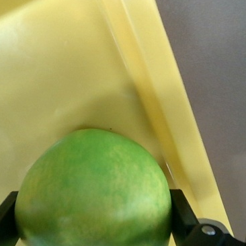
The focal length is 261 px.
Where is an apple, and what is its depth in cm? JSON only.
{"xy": [94, 195], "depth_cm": 11.1}
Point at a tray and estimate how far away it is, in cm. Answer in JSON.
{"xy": [31, 54], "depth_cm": 14.4}
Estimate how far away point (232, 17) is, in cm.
13.9
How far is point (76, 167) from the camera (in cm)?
11.8
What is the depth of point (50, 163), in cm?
12.4
